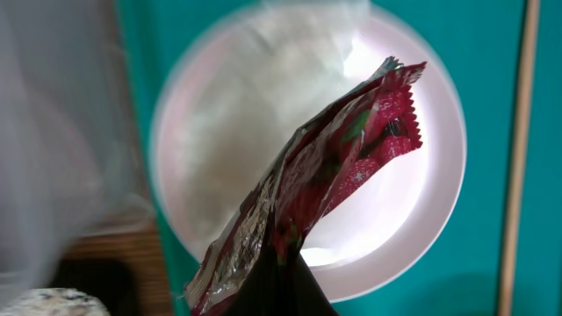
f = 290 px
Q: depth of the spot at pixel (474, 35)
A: approximately 0.185 meters
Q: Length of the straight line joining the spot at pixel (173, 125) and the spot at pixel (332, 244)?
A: approximately 0.137 meters
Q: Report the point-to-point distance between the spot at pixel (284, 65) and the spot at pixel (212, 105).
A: approximately 0.053 meters
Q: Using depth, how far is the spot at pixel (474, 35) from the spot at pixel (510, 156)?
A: approximately 0.087 meters
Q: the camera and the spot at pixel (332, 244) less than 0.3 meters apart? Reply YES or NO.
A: YES
